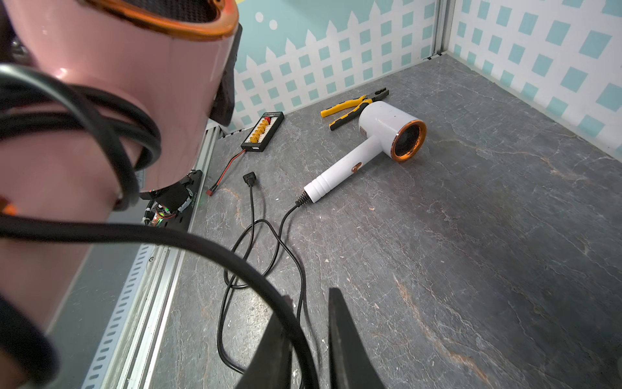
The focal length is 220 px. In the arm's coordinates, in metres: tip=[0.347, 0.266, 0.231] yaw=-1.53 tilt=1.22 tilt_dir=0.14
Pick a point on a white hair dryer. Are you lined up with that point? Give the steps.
White hair dryer: at (386, 131)
Where the gripper would land if lowered vertically: (307, 312)
Error right in the image ~ 0.105 m
Error up in the image ~ 0.301 m
Image right, in the arm's axes = (cos(yaw), sin(yaw)) = (cos(-1.53), sin(-1.53)) = (0.041, -0.999)
Image up, in the arm's axes = (-sin(yaw), cos(yaw)) = (0.999, 0.041)
Move = error right * image right + error up * image up = 0.105 * (0.041, -0.999) + 0.301 * (0.999, 0.041) = (0.305, -0.093) m
Goal = tip + move = (0.347, 0.266) + (0.305, -0.093) = (0.652, 0.173) m
Distance to move = sqrt(0.305**2 + (-0.093)**2) = 0.319 m
Lined up (within 0.02 m)? 0.319 >= 0.02, so no
